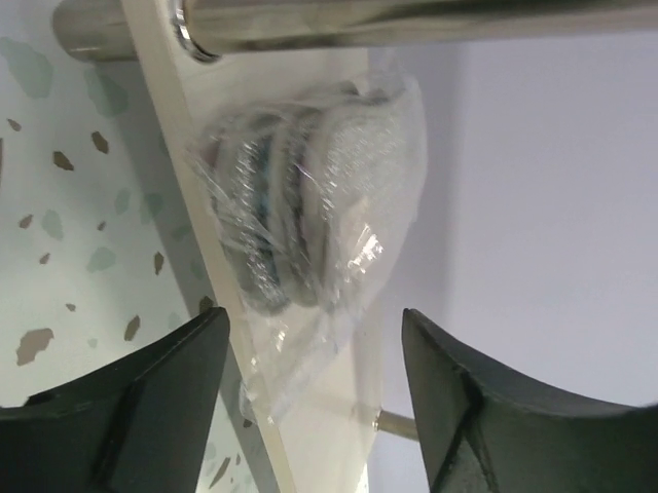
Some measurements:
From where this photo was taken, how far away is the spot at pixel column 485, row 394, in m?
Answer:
0.072 m.
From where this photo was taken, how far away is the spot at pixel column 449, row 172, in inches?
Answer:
17.5 in.
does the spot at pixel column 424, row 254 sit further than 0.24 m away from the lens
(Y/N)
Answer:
Y.
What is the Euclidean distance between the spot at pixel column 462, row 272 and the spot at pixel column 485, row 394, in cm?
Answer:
45.1 cm.
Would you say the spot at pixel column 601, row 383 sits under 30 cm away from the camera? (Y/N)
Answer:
N.
